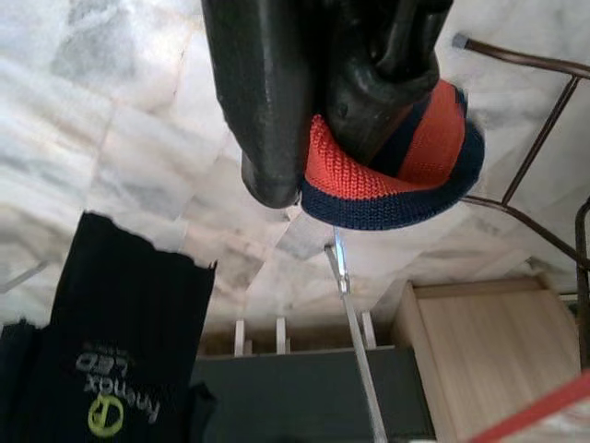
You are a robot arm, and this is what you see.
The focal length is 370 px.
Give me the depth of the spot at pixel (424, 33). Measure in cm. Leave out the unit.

7.2

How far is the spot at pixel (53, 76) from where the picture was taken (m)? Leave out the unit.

0.787

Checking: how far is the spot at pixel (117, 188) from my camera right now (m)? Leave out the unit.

1.032

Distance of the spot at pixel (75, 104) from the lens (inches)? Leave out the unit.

33.0

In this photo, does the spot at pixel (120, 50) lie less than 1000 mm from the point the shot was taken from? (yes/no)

Yes.

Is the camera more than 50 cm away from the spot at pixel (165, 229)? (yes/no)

Yes.

